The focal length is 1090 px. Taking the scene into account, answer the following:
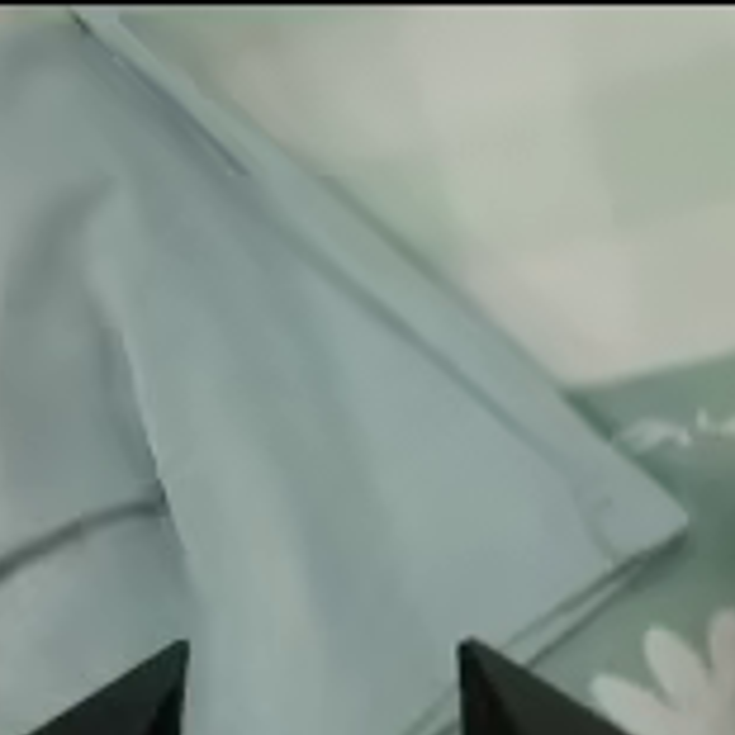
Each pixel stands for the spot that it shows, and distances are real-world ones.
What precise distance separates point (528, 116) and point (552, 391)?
0.251ft

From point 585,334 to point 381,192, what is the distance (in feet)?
0.236

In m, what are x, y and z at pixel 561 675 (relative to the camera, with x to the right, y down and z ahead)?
(0.061, 0.096, 0.334)

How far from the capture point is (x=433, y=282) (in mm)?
323

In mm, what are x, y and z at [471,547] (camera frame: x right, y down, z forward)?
(32, 56, 334)

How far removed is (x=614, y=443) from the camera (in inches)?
12.47

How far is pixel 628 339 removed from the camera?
30.8 cm

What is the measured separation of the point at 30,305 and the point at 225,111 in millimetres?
98

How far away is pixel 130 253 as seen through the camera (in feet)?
1.159

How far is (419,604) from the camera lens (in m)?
0.344

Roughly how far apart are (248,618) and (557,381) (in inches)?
5.19

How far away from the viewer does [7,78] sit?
35.3cm

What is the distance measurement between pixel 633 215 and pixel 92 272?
0.567 ft

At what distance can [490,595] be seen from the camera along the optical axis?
33.4 cm

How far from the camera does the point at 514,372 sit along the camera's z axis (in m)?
0.320

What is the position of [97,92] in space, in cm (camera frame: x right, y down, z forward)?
(-8.5, -8.6, 34.5)

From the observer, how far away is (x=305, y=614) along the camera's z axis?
354mm

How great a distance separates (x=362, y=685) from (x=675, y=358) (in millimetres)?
146
